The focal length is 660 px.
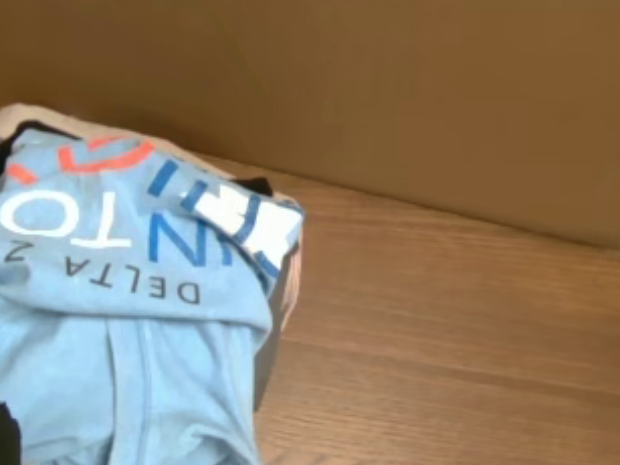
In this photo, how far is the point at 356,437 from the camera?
548mm

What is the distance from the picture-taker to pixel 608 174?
600 millimetres

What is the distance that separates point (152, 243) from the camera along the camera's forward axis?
0.359 meters

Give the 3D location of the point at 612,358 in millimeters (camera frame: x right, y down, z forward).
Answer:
(307, 127, 655)

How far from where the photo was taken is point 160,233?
0.365 m

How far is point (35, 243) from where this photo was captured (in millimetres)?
338

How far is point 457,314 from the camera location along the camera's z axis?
627 millimetres

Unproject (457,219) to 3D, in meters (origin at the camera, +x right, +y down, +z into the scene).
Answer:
(0.154, -0.014, 0.678)

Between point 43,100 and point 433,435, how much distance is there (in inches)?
17.49

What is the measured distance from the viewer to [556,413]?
2.003 feet

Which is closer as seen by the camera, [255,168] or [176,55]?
[176,55]

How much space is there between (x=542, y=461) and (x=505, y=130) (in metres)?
0.297

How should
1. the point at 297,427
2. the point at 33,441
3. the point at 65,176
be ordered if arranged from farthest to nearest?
the point at 297,427, the point at 65,176, the point at 33,441

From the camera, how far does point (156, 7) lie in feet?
1.521

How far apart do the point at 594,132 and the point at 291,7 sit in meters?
0.282

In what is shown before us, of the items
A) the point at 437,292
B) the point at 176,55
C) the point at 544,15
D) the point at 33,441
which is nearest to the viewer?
the point at 33,441

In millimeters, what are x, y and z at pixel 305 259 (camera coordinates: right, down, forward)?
(-3, 25, 609)

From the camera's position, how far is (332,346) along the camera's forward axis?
57.9 cm

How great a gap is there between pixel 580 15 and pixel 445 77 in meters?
0.108

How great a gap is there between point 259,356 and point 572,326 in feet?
1.168

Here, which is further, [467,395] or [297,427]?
[467,395]

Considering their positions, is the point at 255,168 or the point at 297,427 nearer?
the point at 297,427
